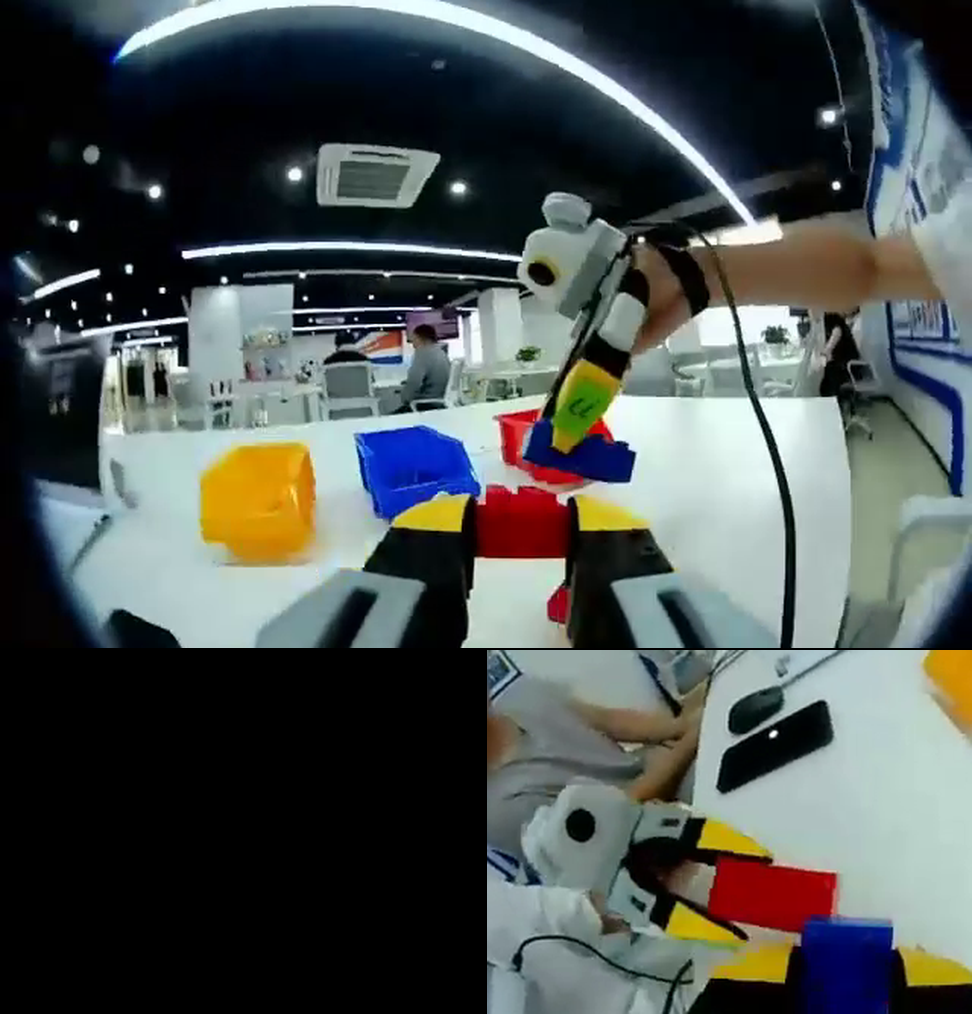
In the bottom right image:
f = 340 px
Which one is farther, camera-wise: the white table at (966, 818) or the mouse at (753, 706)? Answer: The mouse sits farther back.
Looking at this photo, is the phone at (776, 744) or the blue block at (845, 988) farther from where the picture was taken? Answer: The phone is the more distant one.
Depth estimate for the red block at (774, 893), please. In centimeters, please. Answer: The red block at (774, 893) sits about 16.4 centimetres away.
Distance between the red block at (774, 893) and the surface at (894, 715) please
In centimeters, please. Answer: Roughly 26.7 centimetres in a straight line.
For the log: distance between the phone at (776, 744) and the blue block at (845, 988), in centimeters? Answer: About 35.4 centimetres apart.
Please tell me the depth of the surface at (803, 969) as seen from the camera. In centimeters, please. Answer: That's 10.4 centimetres.
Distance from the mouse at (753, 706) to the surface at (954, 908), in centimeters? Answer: approx 39.5 centimetres
